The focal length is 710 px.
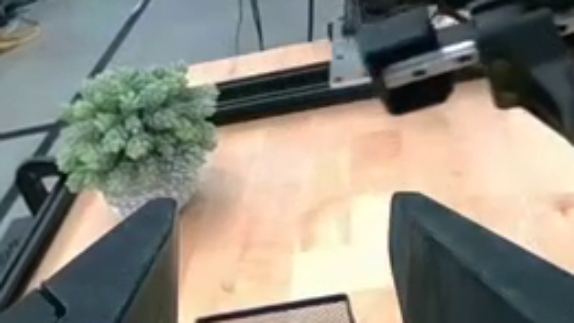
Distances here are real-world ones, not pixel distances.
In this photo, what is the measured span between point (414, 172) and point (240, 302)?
0.20 meters

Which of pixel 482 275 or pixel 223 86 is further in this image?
pixel 223 86

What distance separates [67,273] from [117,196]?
1.896 ft

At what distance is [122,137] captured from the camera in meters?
0.61

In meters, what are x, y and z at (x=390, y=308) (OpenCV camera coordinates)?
(0.071, 0.103, 0.526)

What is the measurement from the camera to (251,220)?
65.3 cm

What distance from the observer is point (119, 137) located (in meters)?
0.61

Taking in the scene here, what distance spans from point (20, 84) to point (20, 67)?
0.28 m

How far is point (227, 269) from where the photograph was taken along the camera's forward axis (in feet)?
1.99

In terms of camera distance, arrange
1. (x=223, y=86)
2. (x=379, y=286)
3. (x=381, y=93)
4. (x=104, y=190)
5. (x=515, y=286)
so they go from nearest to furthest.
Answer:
(x=515, y=286)
(x=381, y=93)
(x=379, y=286)
(x=104, y=190)
(x=223, y=86)

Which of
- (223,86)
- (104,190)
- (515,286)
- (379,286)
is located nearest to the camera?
(515,286)

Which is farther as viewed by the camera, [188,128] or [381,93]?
[188,128]

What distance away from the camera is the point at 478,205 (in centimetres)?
59.2

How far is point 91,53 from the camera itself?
371.2 cm

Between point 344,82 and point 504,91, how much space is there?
471mm

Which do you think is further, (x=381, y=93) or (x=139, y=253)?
(x=381, y=93)

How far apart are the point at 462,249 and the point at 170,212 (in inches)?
1.48

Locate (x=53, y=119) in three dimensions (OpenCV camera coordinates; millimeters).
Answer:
(-1051, -186, 3115)

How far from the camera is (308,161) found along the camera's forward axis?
0.71 meters

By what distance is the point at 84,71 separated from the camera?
11.527ft

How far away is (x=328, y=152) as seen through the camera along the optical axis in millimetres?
712

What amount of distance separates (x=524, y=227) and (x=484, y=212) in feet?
0.11

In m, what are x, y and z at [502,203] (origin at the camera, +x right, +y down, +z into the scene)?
(0.168, 0.032, 0.589)
